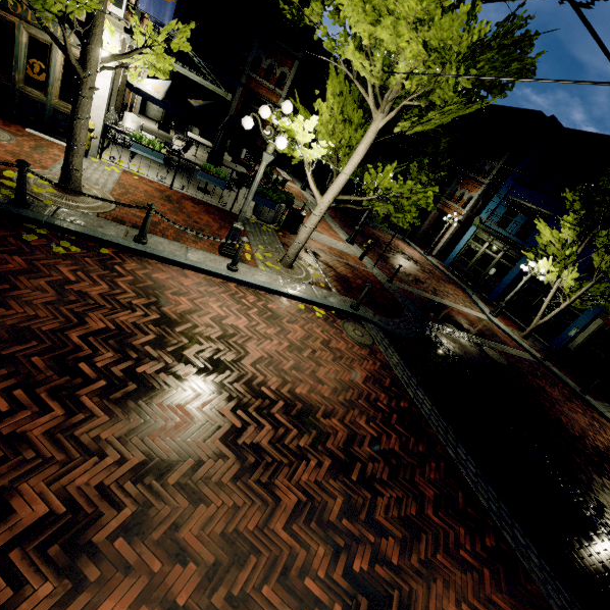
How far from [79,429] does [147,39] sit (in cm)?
768

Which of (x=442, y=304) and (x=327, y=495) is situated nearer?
(x=327, y=495)

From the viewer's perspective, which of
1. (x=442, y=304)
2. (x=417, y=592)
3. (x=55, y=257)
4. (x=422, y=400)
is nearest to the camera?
(x=417, y=592)

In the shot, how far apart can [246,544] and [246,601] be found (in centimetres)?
45

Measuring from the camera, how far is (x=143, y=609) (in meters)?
2.55

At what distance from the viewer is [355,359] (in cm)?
737

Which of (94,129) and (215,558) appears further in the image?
(94,129)

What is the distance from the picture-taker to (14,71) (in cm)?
807

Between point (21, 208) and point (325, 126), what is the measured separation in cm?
620

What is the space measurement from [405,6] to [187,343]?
6.23 meters

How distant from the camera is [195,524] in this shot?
319 centimetres

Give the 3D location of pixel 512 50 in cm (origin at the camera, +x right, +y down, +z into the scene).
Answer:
(428, -526, 680)

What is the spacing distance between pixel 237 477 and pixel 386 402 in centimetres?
367

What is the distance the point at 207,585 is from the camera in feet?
9.41

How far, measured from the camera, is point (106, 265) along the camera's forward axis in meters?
5.82

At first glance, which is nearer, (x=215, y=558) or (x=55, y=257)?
(x=215, y=558)

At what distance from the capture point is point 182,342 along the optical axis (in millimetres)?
5162

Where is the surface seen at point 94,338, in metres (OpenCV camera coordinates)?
(-2.88, 0.45, 4.42)

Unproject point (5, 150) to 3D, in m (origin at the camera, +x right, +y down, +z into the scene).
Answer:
(-6.73, -3.47, 7.25)

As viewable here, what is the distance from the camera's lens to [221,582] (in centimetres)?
293

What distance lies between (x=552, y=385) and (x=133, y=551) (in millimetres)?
15661

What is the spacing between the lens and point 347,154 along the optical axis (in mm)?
8570

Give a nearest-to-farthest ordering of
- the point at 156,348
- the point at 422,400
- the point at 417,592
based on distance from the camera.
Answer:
the point at 417,592
the point at 156,348
the point at 422,400
